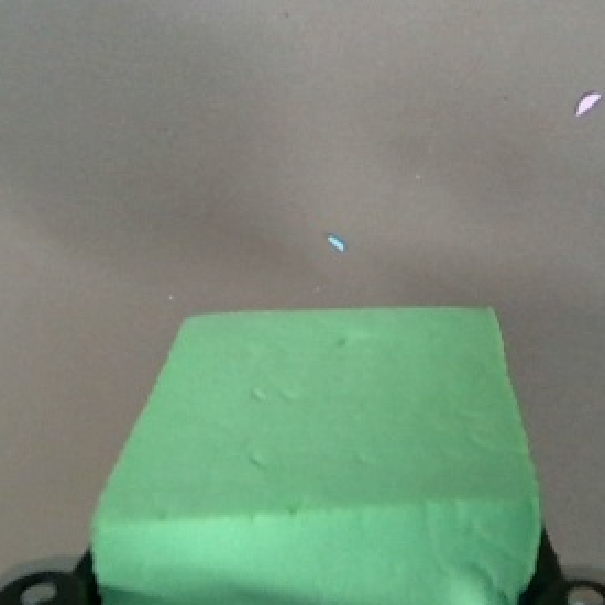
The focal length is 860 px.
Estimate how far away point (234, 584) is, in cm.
11.3
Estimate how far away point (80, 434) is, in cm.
30.8
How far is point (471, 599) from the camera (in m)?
0.116
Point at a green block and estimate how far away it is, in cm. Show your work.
Location: (320, 524)
Opposite edges: (95, 523), (540, 523)
Span in pixels = 540 - 95 = 445 px
Physical span: about 5.9 cm
Depth = focal length * physical span / span in pixels = 860 * 5.9 / 445 = 11.4 cm
